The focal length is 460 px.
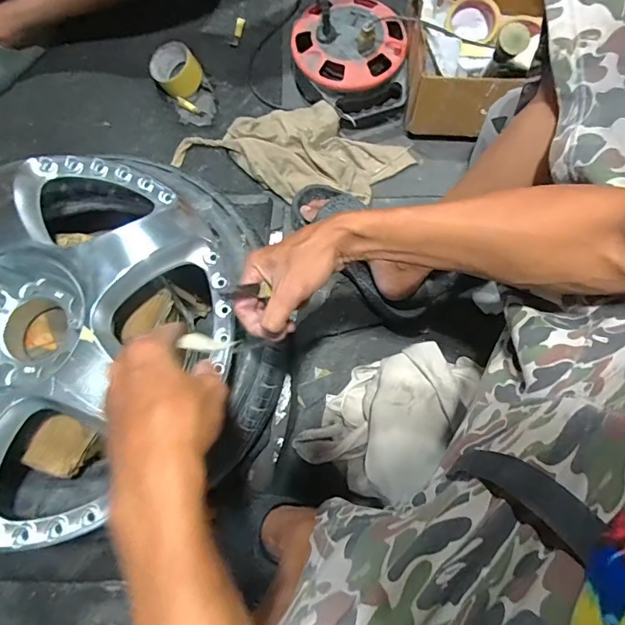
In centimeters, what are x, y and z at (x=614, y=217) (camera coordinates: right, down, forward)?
(21.7, -6.8, 32.4)

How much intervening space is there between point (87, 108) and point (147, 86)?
0.121 m

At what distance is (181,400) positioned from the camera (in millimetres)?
267

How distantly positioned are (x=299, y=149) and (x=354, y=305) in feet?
0.948

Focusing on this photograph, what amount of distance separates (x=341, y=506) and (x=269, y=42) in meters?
0.886

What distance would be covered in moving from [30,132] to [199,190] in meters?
0.472

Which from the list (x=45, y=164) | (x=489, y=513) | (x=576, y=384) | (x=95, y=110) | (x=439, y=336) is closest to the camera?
(x=489, y=513)

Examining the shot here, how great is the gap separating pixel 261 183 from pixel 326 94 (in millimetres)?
199

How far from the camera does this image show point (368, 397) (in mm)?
673

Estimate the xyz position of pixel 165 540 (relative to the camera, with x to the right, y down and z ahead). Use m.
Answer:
(-0.069, 0.107, 0.215)

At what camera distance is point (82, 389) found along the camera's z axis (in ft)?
1.493

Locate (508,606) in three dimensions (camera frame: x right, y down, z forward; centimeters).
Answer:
(10.5, 15.8, 24.5)

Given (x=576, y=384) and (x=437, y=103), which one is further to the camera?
(x=437, y=103)

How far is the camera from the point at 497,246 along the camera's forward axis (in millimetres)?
368

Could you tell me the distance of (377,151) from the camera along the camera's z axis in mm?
826

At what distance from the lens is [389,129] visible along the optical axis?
2.816 ft

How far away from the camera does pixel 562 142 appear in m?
0.421

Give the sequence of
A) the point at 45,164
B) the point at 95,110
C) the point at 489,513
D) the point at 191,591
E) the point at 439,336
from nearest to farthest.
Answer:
the point at 191,591 → the point at 489,513 → the point at 45,164 → the point at 439,336 → the point at 95,110

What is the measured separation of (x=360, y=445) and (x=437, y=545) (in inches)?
14.96

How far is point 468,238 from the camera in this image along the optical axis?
37.5 cm

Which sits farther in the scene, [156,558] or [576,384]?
[576,384]

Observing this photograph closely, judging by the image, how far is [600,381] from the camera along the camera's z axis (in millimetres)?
319
